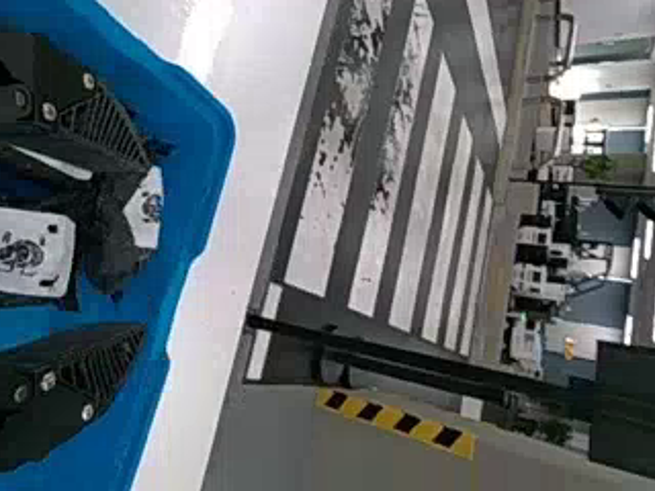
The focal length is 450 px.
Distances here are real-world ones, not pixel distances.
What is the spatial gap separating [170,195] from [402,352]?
1256mm

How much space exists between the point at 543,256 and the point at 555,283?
0.960 metres

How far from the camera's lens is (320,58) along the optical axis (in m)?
2.086

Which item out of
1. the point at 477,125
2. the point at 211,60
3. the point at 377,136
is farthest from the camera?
the point at 477,125

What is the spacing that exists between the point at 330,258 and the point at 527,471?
4.167ft

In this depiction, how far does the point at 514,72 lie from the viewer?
6.805 m

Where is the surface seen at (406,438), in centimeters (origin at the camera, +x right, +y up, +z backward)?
(36.4, -90.8, -211.4)

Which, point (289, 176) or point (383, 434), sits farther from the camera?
point (383, 434)

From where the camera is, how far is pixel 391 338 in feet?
11.063

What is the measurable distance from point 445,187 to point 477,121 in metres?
1.403

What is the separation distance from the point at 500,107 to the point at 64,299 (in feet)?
22.280

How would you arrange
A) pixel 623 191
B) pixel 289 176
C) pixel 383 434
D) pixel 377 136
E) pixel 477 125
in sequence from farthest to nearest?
pixel 623 191 > pixel 477 125 > pixel 377 136 > pixel 383 434 > pixel 289 176

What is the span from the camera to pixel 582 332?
11.047m

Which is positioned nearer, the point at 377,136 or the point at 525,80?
the point at 377,136

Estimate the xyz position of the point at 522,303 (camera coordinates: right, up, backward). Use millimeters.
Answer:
(3987, -1199, -9439)

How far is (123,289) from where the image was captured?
34.2cm

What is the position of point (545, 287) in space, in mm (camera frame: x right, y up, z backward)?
(4315, -836, -9179)

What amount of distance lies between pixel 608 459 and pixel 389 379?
2.166 metres

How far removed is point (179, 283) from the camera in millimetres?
340

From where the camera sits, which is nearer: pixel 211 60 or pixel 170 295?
pixel 170 295

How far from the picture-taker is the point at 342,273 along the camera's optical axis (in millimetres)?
2513

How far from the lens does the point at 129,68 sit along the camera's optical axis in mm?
295

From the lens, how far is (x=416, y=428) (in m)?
2.104
